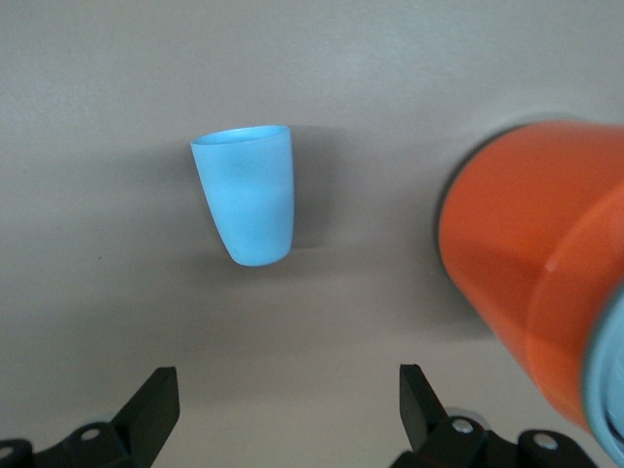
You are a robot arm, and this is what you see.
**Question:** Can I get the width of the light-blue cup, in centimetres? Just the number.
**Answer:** 6.7

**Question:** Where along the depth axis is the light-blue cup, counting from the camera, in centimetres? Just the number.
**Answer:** 27.0

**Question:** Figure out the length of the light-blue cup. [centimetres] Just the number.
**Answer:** 11.8

